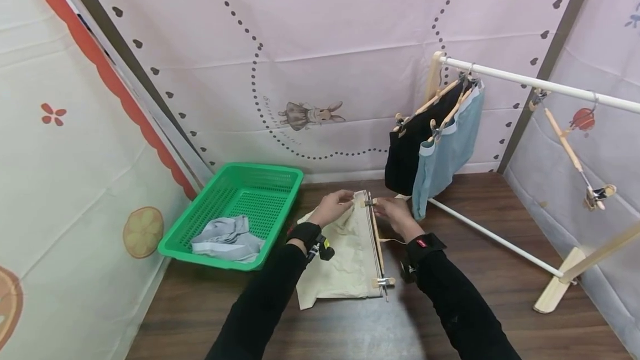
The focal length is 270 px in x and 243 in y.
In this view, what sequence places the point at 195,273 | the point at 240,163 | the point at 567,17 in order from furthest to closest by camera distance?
the point at 240,163, the point at 195,273, the point at 567,17

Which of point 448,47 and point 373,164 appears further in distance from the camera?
point 373,164

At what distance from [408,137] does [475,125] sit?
0.781ft

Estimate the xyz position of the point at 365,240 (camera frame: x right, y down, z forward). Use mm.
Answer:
(116, 170, 675)

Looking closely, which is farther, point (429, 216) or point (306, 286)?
point (429, 216)

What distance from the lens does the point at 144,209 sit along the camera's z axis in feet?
2.21

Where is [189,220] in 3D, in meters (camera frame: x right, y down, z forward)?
(-0.342, 0.118, 0.746)

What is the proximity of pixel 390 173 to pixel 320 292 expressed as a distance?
1.121ft

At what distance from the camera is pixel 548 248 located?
61.0cm

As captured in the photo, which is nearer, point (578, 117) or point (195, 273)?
point (578, 117)

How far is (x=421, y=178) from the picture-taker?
1.674 ft

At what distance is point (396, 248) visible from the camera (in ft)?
2.20

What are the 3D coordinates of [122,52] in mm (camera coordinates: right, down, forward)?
(-408, -297, 593)

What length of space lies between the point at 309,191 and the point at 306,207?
78 millimetres

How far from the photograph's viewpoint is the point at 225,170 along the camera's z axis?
86.4cm

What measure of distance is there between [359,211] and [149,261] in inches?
20.73

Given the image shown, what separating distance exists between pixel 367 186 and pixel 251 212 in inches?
14.78

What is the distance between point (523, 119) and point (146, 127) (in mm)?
988

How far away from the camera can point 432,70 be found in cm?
51.2

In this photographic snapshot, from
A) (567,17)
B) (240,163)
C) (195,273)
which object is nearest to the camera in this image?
(567,17)

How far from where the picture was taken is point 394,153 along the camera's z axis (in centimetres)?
55.3

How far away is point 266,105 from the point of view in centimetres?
69.8

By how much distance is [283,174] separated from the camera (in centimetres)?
83.0
